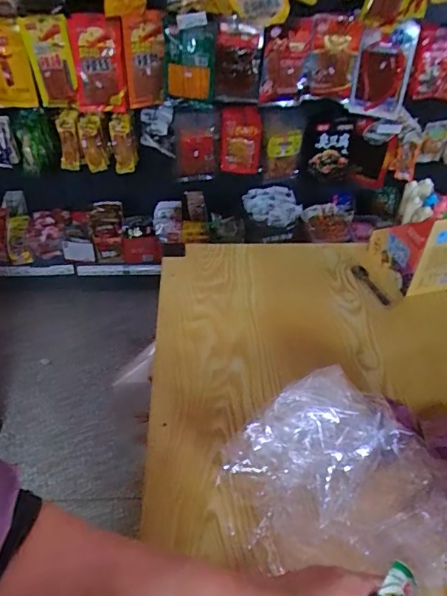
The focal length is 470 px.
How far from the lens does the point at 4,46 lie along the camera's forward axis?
142.6 centimetres

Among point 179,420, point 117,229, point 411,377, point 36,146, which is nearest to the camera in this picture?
point 179,420

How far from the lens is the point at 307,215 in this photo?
79.36 inches

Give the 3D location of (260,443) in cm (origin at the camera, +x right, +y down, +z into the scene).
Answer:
(3.7, 14.7, 47.0)

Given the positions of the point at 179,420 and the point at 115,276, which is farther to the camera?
the point at 115,276

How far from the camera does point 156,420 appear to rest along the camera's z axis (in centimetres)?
61.1

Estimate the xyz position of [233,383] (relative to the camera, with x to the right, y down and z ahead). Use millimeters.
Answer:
(14, 122, 664)

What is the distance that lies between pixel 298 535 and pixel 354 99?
157.7 cm

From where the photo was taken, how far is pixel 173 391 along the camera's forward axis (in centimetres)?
64.6

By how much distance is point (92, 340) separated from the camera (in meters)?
1.803

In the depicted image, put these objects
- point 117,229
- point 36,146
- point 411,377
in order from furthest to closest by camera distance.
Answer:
point 117,229 → point 36,146 → point 411,377

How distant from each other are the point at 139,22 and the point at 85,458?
1.379 meters

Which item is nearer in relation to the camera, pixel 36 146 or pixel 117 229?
pixel 36 146

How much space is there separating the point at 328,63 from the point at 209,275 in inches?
44.32

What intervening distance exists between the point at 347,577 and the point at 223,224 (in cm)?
168.6

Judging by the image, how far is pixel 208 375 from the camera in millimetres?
671

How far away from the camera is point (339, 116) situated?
67.59 inches

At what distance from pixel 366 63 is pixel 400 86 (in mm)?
143

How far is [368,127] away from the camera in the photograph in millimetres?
1735

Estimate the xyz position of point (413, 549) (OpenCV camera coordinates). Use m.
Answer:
(0.192, 0.255, 0.472)

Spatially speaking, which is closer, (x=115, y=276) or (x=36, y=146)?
(x=36, y=146)

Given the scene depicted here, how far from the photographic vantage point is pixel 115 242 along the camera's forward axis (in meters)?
1.835

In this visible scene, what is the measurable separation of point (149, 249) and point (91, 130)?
0.490 meters
